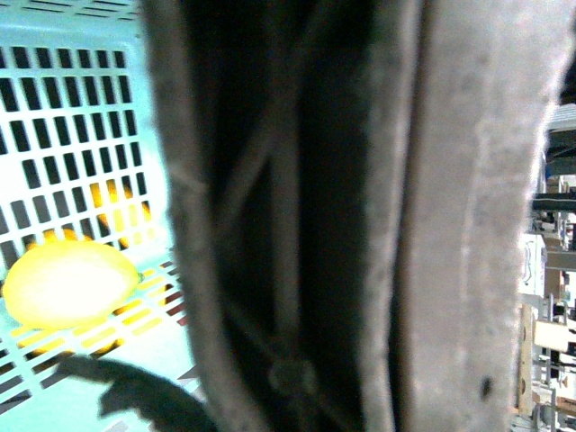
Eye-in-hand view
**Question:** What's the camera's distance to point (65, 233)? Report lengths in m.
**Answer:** 0.295 m

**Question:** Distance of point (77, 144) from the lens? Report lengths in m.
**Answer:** 0.272 m

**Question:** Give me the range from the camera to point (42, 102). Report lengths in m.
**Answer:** 0.251 m

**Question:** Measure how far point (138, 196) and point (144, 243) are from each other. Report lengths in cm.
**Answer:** 4.6 cm

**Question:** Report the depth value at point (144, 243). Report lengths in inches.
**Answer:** 13.6 in

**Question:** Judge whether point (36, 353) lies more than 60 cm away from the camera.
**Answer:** no

